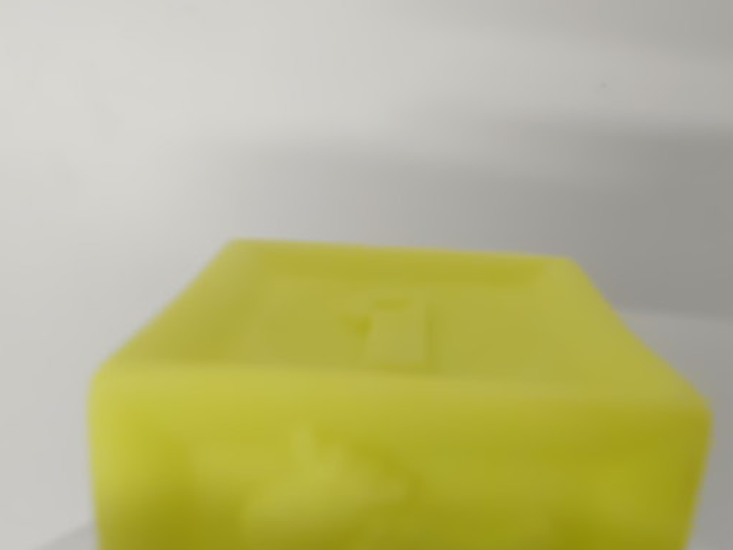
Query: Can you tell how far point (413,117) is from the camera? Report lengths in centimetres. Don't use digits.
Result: twenty-four centimetres
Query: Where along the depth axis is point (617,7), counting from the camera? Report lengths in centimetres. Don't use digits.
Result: twenty-three centimetres
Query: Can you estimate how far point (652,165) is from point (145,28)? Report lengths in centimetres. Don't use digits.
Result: seventeen centimetres
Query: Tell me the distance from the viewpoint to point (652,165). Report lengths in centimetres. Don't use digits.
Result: twenty-four centimetres
